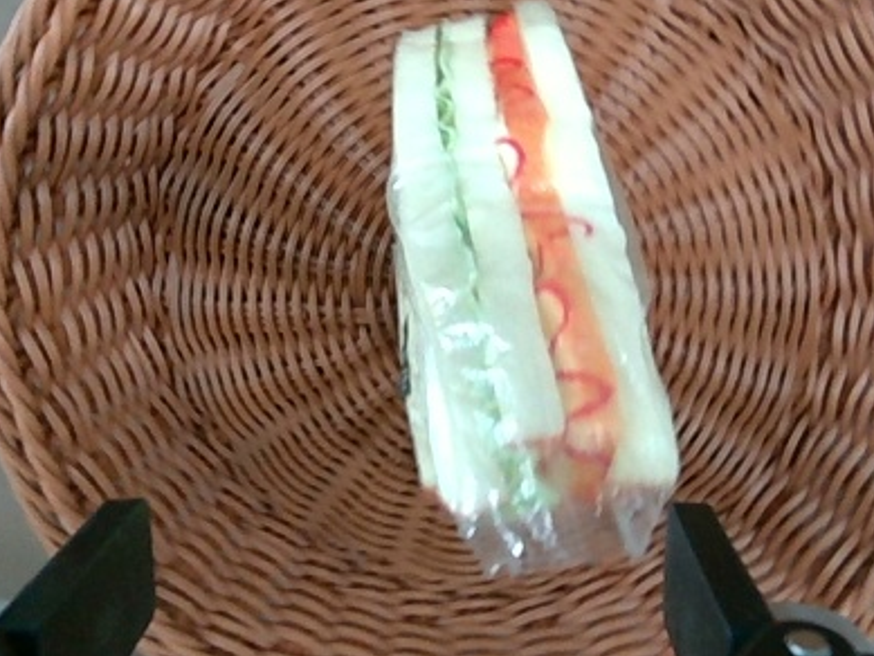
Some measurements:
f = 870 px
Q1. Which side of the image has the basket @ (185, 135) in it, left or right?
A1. left

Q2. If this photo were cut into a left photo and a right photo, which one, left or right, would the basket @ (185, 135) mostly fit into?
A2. left

